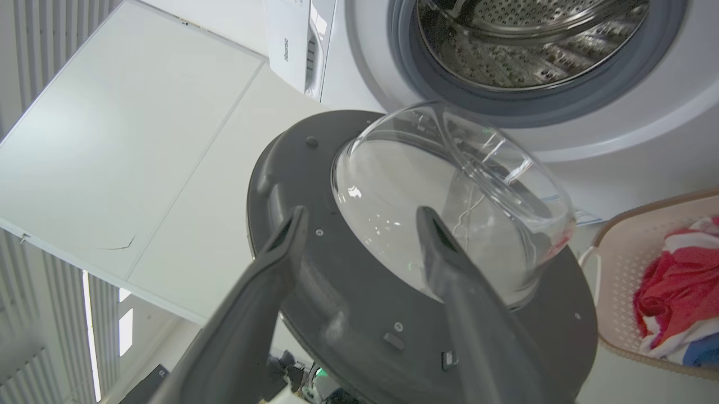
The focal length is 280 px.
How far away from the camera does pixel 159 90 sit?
3.934 feet

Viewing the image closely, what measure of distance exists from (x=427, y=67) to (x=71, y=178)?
1.27 metres

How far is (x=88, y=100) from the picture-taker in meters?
1.11

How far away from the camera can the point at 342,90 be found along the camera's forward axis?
533mm

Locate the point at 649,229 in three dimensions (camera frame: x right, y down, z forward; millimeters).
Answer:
(496, 57, 449)

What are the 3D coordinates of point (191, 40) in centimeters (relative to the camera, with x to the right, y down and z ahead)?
(-79.8, -75.4, 131.0)

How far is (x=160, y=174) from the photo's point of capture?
1023 mm

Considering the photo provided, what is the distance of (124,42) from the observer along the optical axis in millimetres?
1248

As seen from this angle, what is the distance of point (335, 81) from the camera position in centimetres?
52.0

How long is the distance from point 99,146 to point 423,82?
4.139ft

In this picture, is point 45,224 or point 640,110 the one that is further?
point 45,224

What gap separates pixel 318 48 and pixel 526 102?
1.222ft

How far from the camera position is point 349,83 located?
0.51 metres

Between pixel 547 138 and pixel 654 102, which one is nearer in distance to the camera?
pixel 654 102

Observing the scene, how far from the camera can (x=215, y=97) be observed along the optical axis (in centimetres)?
114.1

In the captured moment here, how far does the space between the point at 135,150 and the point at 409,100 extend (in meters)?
1.13

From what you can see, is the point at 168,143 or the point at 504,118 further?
the point at 168,143

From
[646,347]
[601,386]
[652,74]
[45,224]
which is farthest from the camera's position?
[45,224]

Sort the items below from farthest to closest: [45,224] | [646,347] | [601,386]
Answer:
[45,224] > [601,386] > [646,347]

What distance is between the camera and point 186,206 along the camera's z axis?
986mm

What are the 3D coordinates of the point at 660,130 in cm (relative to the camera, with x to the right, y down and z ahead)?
(42.1, -9.2, 36.4)

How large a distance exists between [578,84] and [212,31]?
1.58 metres

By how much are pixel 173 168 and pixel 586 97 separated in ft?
3.98
